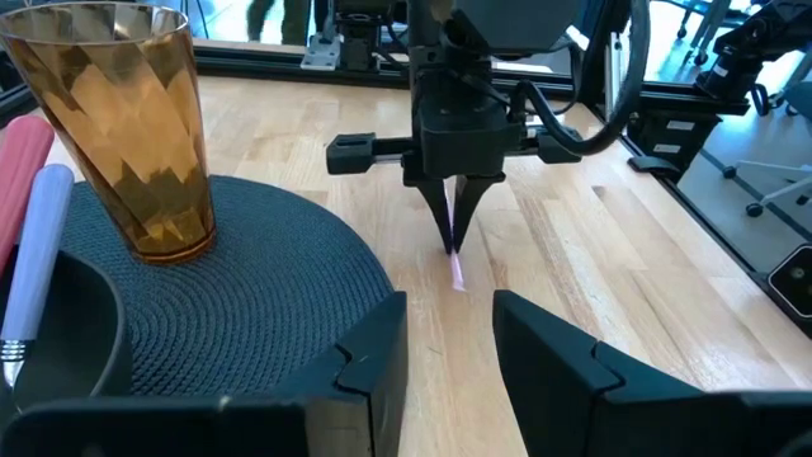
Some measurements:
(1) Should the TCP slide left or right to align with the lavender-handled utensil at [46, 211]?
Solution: Left.
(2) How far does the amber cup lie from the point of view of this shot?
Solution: 20.3 cm.
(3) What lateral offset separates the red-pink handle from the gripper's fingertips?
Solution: Left: 20.1 cm.
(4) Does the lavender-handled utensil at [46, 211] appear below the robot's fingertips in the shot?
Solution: No.
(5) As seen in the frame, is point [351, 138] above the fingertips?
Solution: Yes.
